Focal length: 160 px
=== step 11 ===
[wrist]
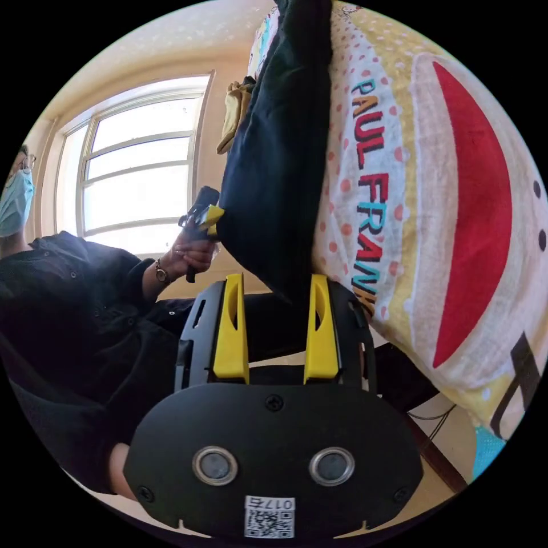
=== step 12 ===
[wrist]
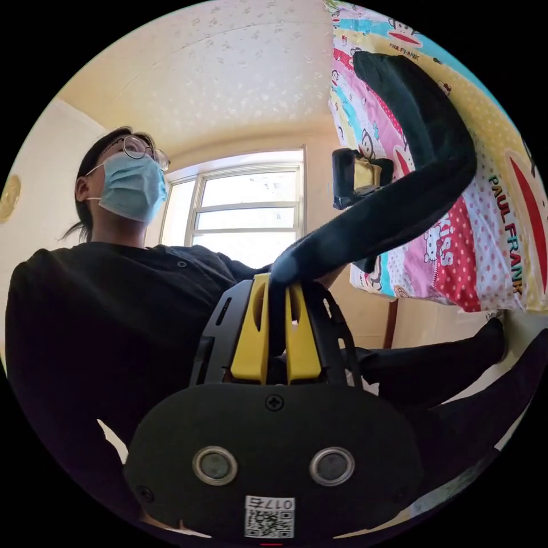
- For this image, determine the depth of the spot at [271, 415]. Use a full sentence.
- From the viewpoint of this photo, the spot at [271, 415] is 4.0 cm away.
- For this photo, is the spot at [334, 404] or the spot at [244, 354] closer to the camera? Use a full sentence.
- Comparing how far the spot at [334, 404] and the spot at [244, 354] are from the camera, the nearer is the spot at [334, 404].
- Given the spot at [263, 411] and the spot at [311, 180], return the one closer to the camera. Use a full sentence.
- Out of the spot at [263, 411] and the spot at [311, 180], closest to the camera is the spot at [263, 411].
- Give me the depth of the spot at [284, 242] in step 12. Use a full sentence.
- From the lens, the spot at [284, 242] in step 12 is about 171.9 cm away.
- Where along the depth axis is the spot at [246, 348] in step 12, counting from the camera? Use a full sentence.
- The camera depth at the spot at [246, 348] in step 12 is 6.7 cm.
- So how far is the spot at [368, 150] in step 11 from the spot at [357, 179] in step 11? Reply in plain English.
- Straight-line distance, the spot at [368, 150] in step 11 to the spot at [357, 179] in step 11: 2.6 cm.
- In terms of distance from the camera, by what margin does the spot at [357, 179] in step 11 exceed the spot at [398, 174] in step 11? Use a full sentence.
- The extra depth of the spot at [357, 179] in step 11 over the spot at [398, 174] in step 11 is 3.3 cm.
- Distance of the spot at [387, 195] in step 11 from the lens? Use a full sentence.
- In camera coordinates, the spot at [387, 195] in step 11 has a depth of 8.5 cm.
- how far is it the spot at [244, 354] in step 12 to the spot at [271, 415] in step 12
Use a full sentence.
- The distance of the spot at [244, 354] in step 12 from the spot at [271, 415] in step 12 is about 3.0 cm.
